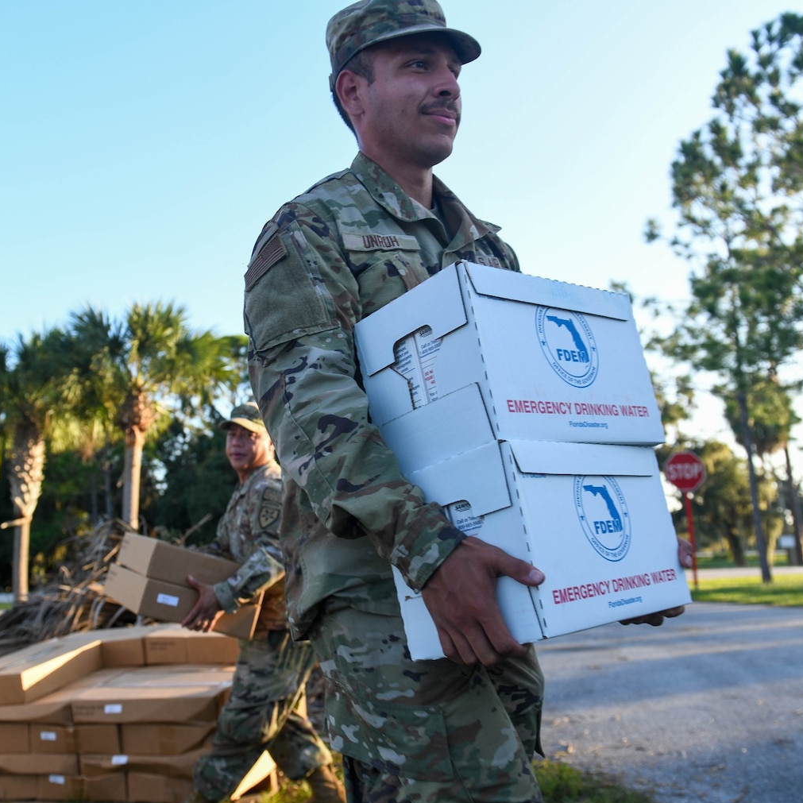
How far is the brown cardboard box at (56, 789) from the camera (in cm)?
449.6
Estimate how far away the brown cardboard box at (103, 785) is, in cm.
443.0
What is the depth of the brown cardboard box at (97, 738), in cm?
444.1
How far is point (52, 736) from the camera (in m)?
4.50
